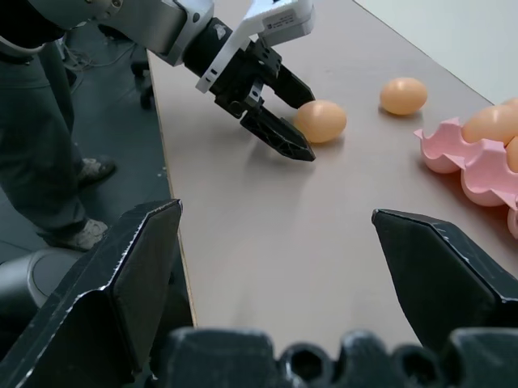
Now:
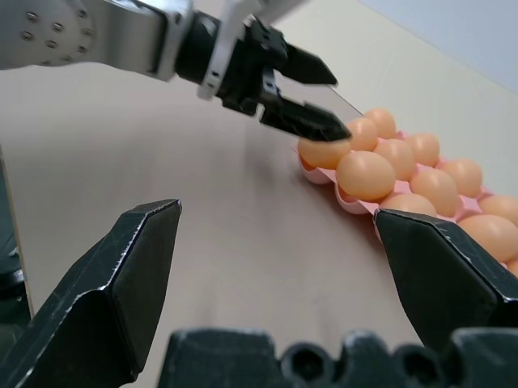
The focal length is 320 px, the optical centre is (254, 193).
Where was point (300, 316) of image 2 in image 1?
hidden
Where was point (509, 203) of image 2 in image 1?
out of view
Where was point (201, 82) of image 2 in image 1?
moved
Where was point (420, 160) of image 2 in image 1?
out of view
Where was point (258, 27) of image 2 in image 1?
moved
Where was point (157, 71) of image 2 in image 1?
moved
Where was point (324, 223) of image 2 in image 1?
[446, 212]
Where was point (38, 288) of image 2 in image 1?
[186, 232]
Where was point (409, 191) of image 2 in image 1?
out of view
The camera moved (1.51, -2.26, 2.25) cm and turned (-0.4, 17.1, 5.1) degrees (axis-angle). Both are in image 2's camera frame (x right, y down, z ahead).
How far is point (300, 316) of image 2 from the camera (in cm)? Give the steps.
Same point in image 1: hidden, so can't triangulate
Estimated depth ≈ 20.6 cm
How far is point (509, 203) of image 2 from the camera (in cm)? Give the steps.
Same point in image 1: out of view, so can't triangulate
Estimated depth ≈ 25.6 cm
